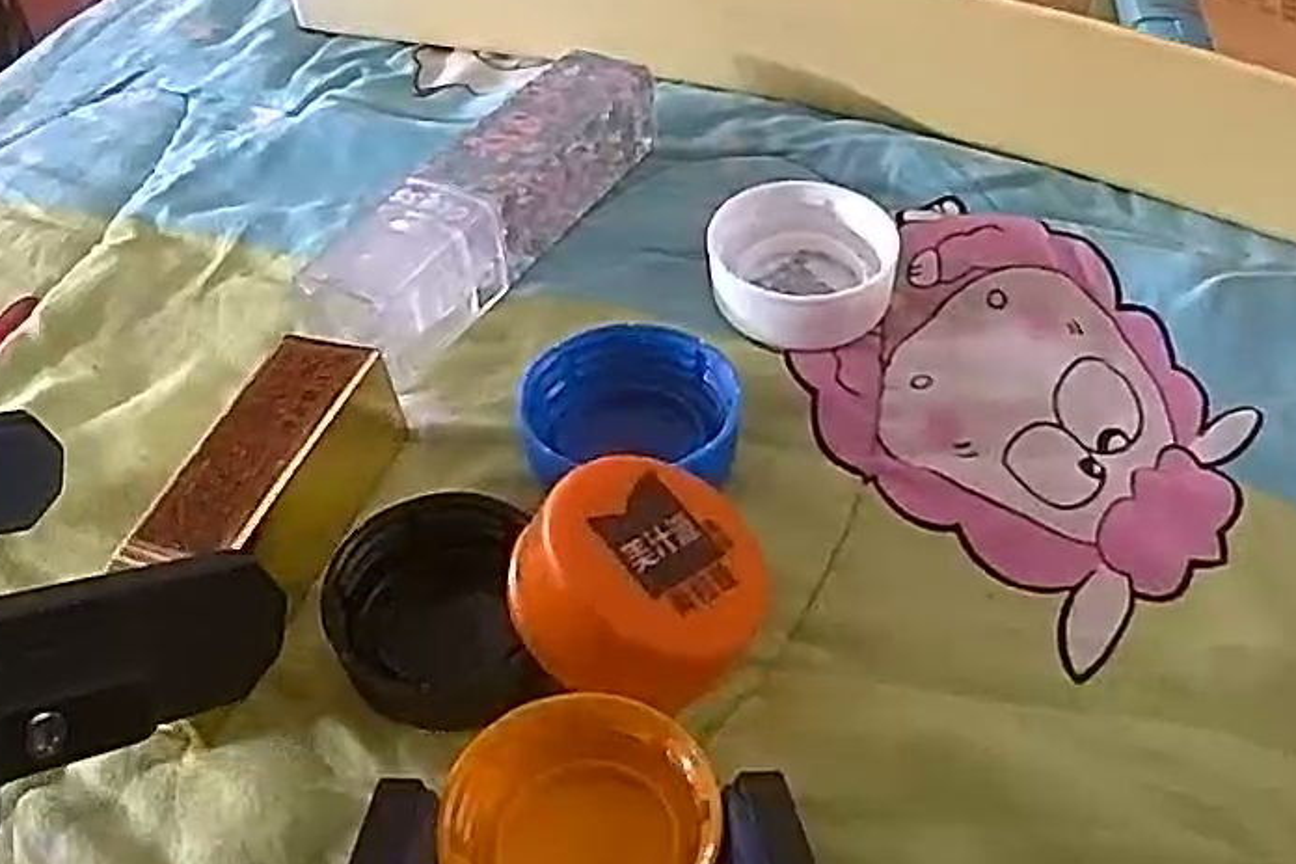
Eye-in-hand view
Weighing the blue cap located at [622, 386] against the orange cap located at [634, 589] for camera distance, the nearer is the orange cap.
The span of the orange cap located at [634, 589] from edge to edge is 28 millimetres.
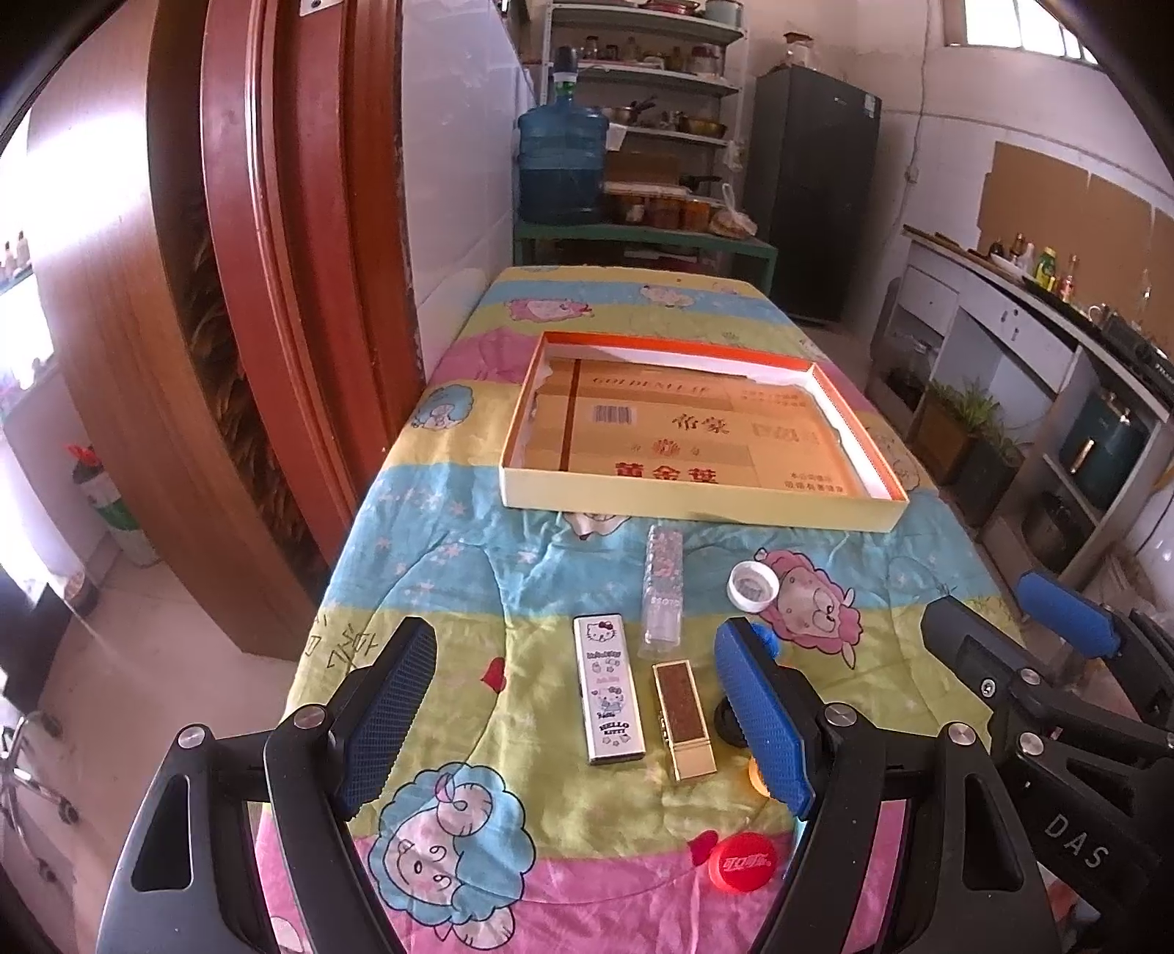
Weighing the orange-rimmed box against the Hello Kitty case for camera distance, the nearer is the Hello Kitty case.
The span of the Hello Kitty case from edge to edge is 25 millimetres.
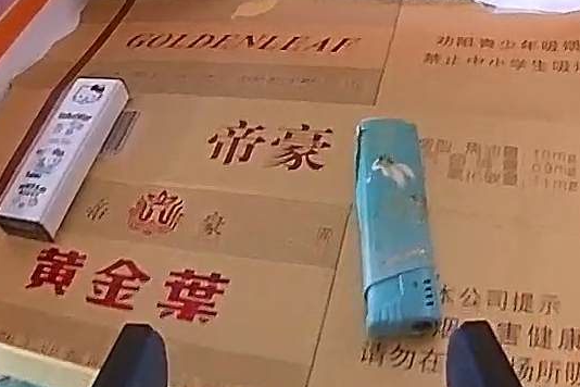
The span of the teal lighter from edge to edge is 22 millimetres.
